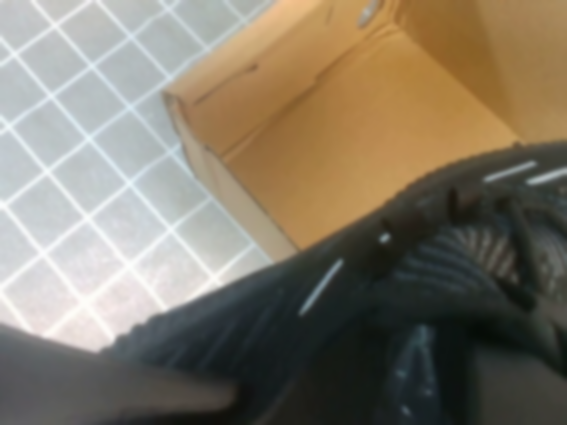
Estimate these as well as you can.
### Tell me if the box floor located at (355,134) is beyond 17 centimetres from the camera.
Yes.

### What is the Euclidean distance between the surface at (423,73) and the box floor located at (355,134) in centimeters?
7.5 centimetres.

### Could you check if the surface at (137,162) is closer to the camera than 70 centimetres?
Yes.

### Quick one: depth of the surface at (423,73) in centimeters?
42.1 centimetres.

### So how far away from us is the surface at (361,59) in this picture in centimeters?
42.2 centimetres.

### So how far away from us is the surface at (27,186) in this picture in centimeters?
39.6 centimetres.

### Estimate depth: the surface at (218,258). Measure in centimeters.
38.4 centimetres.

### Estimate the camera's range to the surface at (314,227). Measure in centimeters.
39.1 centimetres.

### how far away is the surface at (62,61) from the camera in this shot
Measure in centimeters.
42.4 centimetres.

